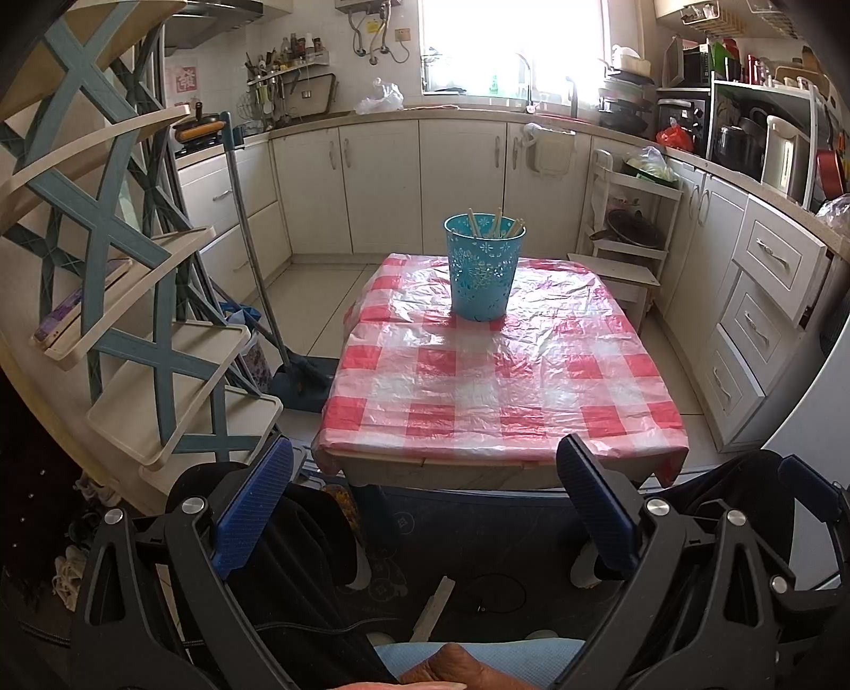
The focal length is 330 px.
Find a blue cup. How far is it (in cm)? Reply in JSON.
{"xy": [484, 266], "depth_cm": 48.7}
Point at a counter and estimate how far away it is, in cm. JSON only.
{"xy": [407, 115], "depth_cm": 114.3}
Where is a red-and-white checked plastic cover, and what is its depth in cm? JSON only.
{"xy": [532, 382], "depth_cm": 44.5}
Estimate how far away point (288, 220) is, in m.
1.551
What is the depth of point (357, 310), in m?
0.609
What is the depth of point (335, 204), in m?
1.471
